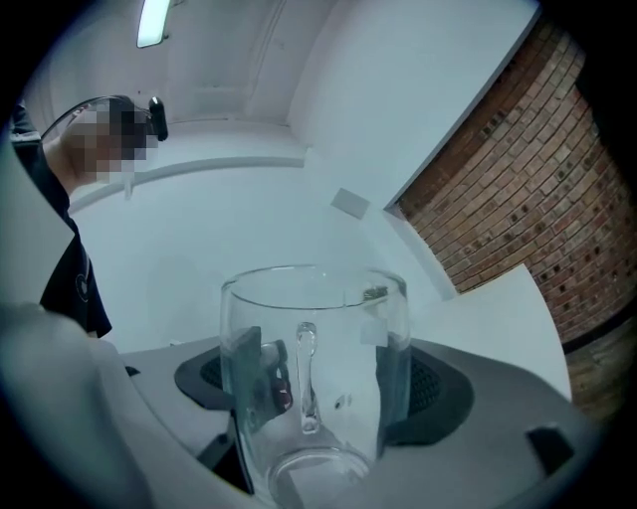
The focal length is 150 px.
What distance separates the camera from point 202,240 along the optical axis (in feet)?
1.69

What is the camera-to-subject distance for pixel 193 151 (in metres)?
0.67

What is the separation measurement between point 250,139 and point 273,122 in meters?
0.64

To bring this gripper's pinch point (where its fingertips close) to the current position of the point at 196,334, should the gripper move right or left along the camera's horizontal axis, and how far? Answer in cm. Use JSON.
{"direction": "left", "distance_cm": 37.2}

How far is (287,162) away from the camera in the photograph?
1008 mm

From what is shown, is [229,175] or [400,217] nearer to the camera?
[229,175]

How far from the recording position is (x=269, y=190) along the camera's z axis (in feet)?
2.65

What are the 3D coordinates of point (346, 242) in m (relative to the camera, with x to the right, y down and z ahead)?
(0.152, -0.076, 0.811)

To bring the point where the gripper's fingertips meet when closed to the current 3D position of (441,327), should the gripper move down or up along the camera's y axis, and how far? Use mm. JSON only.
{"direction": "down", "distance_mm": 228}

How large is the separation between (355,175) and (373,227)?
15.41 inches

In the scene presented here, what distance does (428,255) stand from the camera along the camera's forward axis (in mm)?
777

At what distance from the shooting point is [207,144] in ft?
2.48

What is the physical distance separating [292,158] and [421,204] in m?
0.95

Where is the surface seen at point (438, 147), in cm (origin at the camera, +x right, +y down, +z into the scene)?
(58.7, -53.5, 52.5)

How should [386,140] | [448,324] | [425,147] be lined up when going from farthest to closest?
[386,140] > [425,147] > [448,324]

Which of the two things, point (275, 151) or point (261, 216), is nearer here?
point (261, 216)

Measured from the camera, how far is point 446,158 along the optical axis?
0.58 meters

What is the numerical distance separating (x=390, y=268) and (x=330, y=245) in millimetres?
395

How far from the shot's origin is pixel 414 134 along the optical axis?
571 millimetres

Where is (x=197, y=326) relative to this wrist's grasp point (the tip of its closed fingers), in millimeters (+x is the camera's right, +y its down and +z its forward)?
(-373, 169, 262)

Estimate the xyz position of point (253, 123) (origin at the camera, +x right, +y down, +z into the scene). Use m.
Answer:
(-0.664, -1.339, 1.152)

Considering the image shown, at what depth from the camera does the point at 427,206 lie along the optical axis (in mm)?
750

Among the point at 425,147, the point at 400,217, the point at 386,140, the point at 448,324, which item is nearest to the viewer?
the point at 448,324

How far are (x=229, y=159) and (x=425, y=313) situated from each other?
146.9 centimetres

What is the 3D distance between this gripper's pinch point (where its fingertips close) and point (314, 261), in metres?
0.56

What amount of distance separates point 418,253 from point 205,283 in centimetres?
101.3

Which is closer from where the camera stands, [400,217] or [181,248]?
[181,248]
